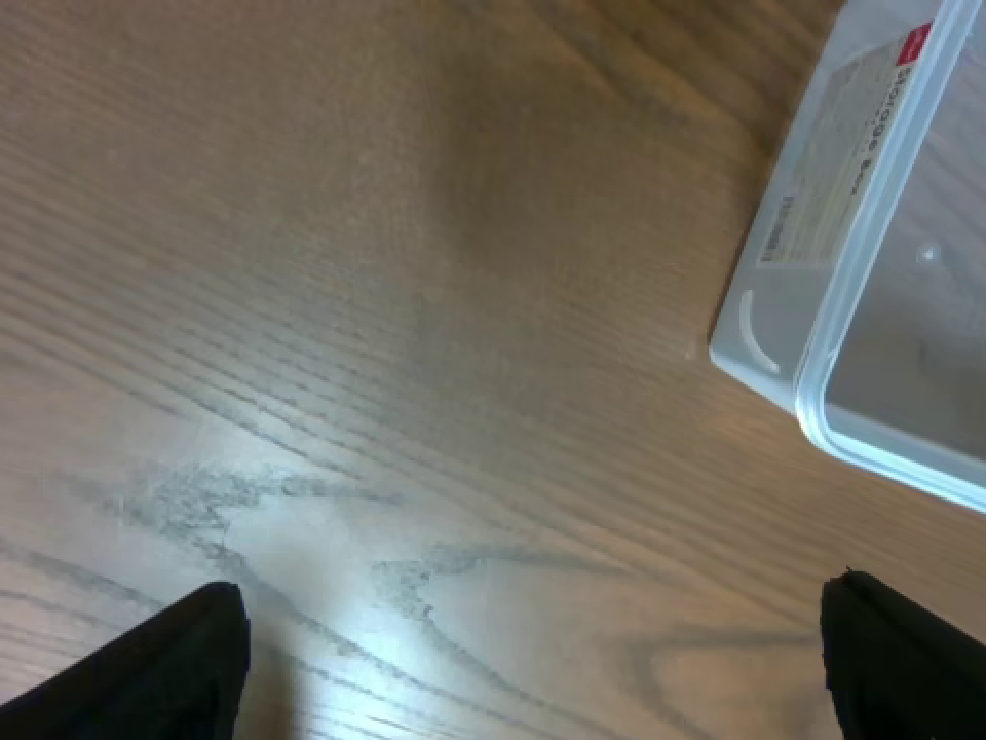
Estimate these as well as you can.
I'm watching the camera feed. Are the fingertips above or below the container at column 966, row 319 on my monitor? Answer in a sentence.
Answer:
The fingertips appear below the container at column 966, row 319 in the image.
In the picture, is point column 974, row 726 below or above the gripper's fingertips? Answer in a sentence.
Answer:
Point column 974, row 726 appears below the gripper's fingertips in the picture.
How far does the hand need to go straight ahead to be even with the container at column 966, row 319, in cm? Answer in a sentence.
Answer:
The along-axis distance from the fingertips to the container at column 966, row 319 works out to 22.1 centimeters.
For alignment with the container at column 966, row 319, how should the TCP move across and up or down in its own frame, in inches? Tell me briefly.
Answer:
Move 7.6 inches to the right and 1.7 inches down.
